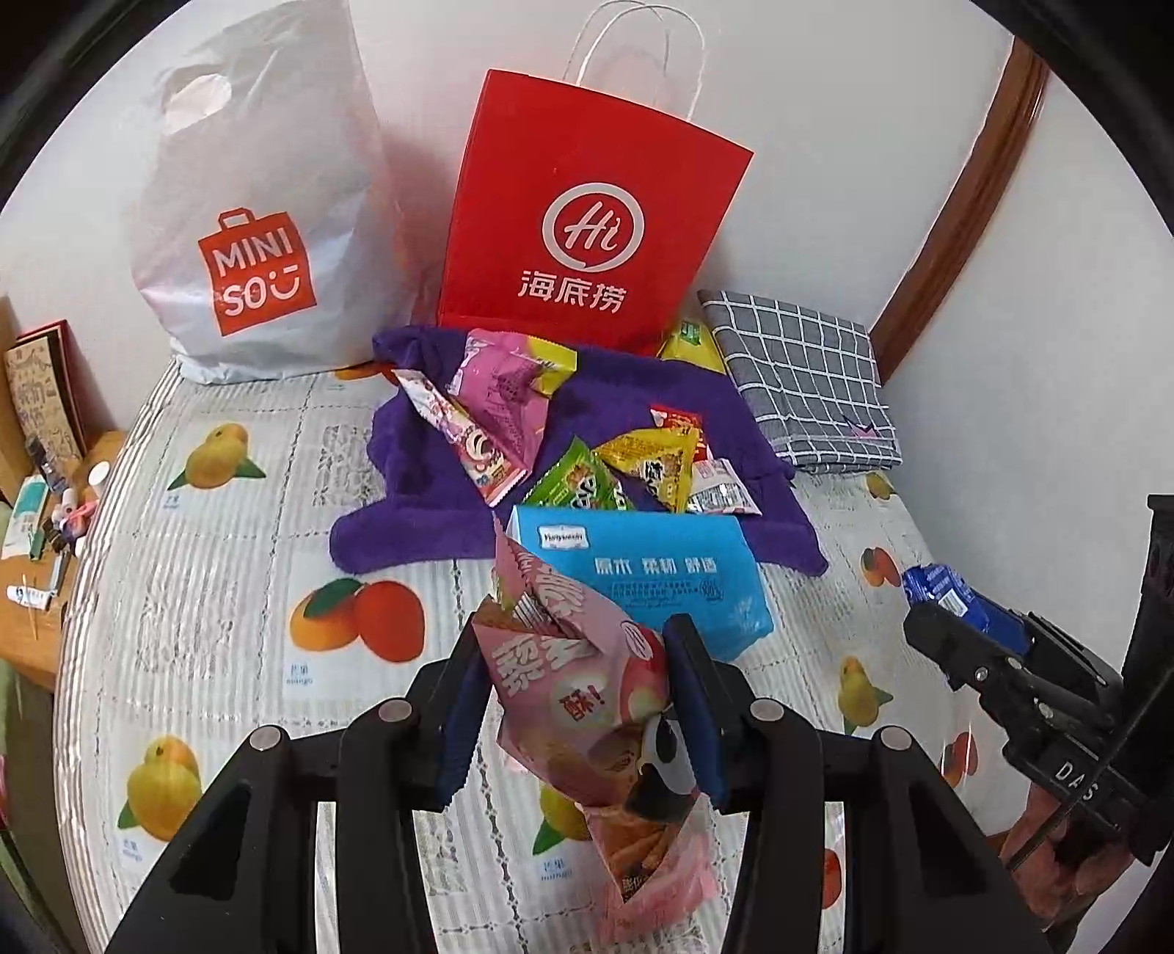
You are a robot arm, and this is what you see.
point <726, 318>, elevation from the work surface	7.9 cm
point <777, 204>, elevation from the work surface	22.9 cm
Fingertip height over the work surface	13.2 cm
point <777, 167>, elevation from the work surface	27.5 cm
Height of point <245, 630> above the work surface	0.0 cm
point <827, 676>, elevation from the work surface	0.0 cm
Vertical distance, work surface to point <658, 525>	5.8 cm
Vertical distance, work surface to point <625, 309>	8.2 cm
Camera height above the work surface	25.0 cm
